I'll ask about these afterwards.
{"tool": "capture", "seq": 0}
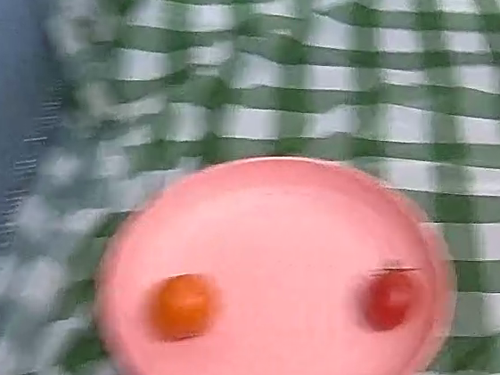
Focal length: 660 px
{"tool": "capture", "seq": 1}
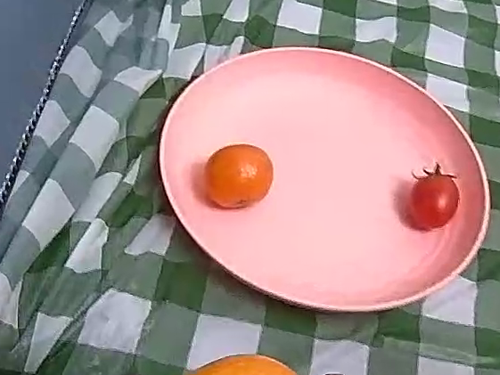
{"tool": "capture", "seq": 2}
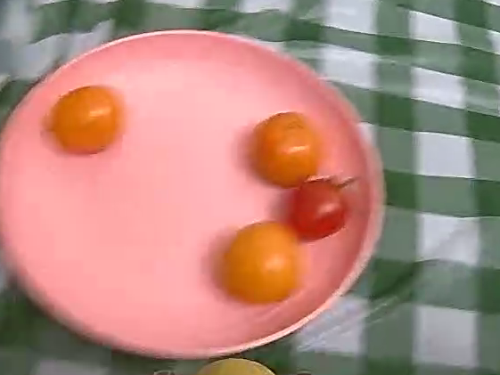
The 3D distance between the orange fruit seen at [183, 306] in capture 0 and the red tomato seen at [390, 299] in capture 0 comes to 4.5 inches.
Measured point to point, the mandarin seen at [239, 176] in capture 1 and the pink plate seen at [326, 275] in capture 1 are 2.8 inches apart.
